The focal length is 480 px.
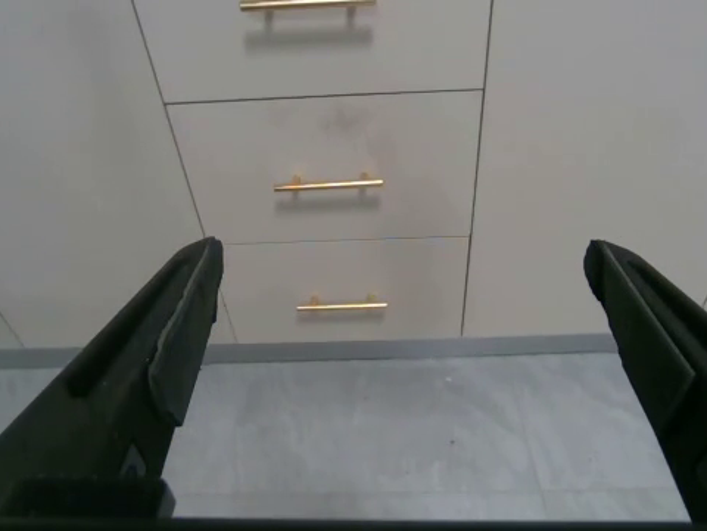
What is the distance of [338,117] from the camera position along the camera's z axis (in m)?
0.619

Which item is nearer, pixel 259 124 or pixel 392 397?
pixel 259 124

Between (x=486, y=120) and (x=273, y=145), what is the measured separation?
0.929ft

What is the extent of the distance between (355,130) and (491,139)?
0.180 meters

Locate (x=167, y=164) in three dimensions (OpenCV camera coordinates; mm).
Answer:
(-257, -139, 674)

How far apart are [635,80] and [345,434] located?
690 millimetres

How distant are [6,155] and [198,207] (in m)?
0.264

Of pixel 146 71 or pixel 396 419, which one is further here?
pixel 396 419

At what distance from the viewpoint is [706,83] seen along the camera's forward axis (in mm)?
577

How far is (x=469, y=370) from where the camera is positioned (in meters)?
0.894

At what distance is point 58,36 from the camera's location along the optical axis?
0.573 m

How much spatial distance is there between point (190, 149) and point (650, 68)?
1.949ft

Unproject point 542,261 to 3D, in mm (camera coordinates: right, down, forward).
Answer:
(305, -5, 761)

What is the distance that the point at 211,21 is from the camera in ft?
1.812

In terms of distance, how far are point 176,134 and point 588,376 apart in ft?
2.614

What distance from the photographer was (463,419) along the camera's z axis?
830 millimetres

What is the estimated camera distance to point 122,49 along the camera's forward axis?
1.897 feet

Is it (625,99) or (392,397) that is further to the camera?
(392,397)

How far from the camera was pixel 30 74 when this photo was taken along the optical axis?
603 mm

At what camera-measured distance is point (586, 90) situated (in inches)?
23.08

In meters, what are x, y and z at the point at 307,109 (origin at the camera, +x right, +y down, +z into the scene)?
(-0.059, -0.198, 0.615)
